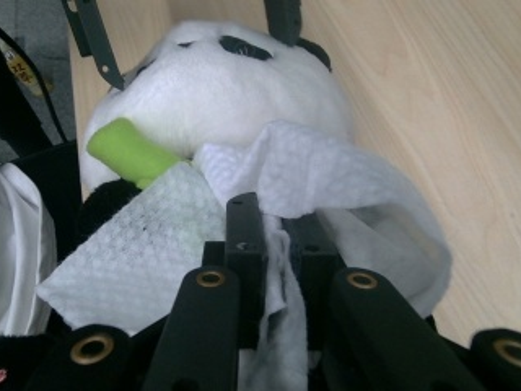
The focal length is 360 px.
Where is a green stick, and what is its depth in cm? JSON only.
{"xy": [129, 150], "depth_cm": 12.0}
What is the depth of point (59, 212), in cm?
36.9
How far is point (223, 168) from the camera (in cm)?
10.5
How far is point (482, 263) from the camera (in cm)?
20.1
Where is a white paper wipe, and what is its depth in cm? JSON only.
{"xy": [324, 175], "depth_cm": 9.3}
